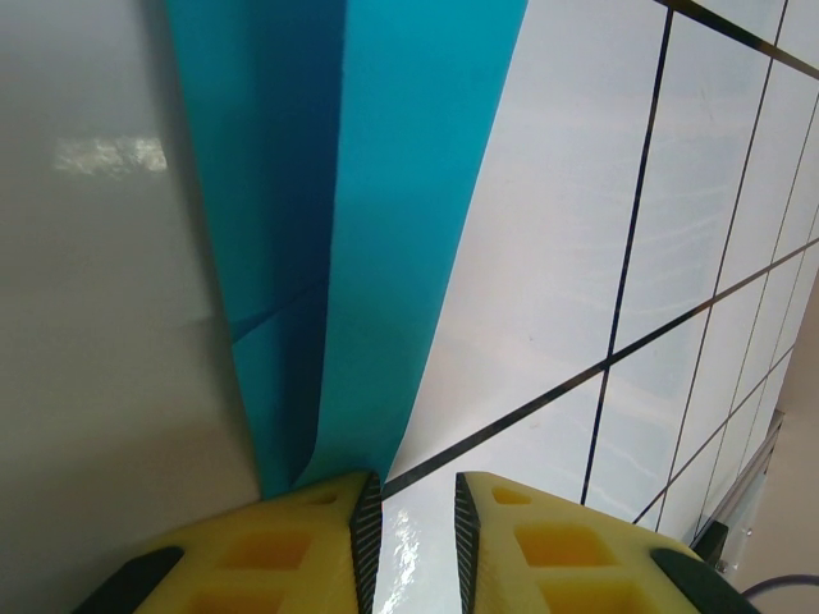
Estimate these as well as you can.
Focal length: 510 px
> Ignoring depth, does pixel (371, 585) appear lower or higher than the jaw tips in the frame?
Lower.
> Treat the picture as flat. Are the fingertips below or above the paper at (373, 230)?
Below.
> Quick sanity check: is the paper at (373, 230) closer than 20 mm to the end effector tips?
No.
